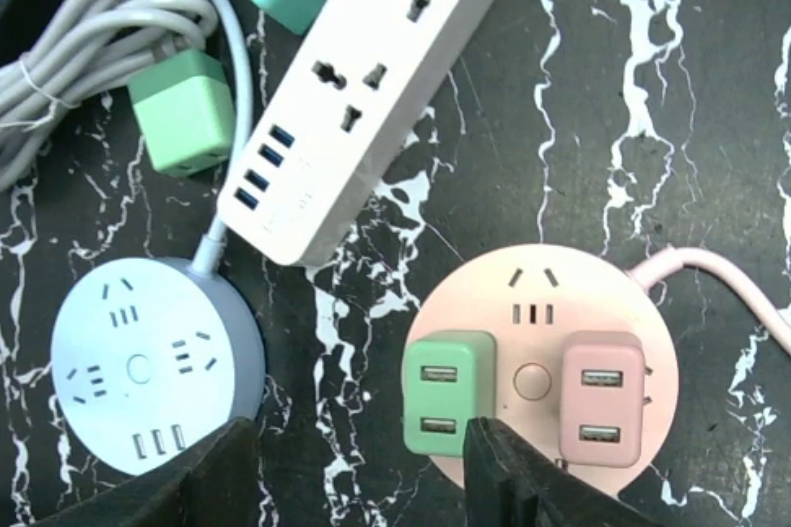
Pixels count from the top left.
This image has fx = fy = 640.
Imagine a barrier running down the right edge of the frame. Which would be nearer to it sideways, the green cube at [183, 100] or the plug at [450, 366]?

The plug

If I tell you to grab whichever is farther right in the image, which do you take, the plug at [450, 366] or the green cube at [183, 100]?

The plug

